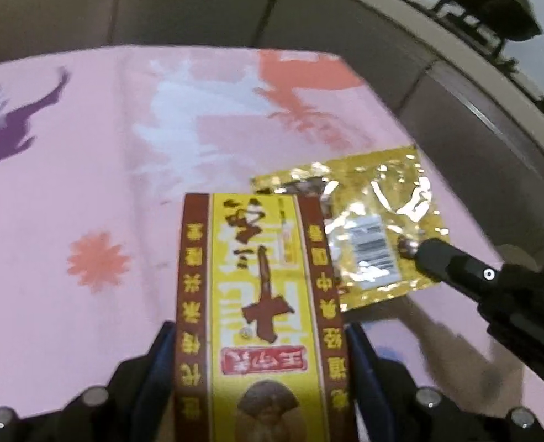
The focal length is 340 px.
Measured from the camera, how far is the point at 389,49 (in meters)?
0.562

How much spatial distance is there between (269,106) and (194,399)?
9.90 inches

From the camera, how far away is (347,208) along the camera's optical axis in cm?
17.5

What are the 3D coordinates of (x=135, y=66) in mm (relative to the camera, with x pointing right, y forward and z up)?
(-120, 265, 141)

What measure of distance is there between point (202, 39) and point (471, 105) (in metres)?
0.543

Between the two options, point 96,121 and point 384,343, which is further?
point 96,121

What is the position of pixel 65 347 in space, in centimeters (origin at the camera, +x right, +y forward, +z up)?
(-8.8, 11.9, -5.2)

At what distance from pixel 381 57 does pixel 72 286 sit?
2.093ft

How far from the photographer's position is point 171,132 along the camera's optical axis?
0.224 meters

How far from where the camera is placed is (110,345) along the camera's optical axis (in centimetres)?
12.8

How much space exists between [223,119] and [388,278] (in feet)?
0.555

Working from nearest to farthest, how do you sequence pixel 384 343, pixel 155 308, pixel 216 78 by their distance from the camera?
pixel 155 308
pixel 384 343
pixel 216 78

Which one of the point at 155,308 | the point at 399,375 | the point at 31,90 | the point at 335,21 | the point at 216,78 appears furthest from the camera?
the point at 335,21

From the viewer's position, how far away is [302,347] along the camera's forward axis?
0.107m

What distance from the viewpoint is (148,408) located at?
77 mm

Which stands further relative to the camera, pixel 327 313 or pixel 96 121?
pixel 96 121

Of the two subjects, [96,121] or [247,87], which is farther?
[247,87]

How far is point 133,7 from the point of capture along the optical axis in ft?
1.541

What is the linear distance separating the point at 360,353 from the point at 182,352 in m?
0.057

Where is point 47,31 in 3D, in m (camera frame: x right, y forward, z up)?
(-0.339, 0.380, 0.304)

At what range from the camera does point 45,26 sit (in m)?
0.371

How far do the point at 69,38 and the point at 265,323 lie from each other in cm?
56.0

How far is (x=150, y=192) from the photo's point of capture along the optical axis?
185 millimetres
